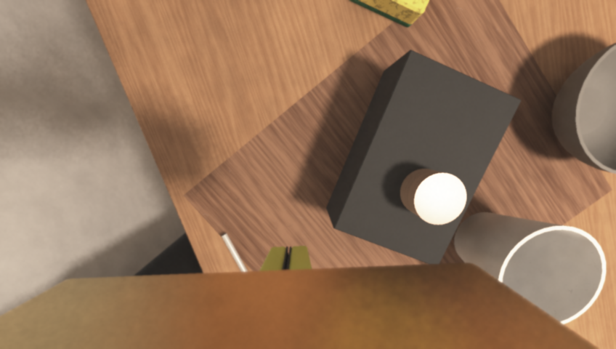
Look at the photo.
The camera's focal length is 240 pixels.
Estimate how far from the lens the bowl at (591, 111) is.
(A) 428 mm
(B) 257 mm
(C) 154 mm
(B) 257 mm
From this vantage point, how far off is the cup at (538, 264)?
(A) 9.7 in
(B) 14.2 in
(A) 9.7 in
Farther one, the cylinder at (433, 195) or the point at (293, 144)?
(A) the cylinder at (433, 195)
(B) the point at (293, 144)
(B) the point at (293, 144)
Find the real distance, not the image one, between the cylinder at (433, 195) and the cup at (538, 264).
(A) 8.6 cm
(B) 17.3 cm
(B) 17.3 cm
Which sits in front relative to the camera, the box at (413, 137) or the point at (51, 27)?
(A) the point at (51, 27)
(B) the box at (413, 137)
(B) the box at (413, 137)
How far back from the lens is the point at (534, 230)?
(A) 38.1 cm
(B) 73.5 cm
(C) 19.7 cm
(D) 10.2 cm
(C) 19.7 cm
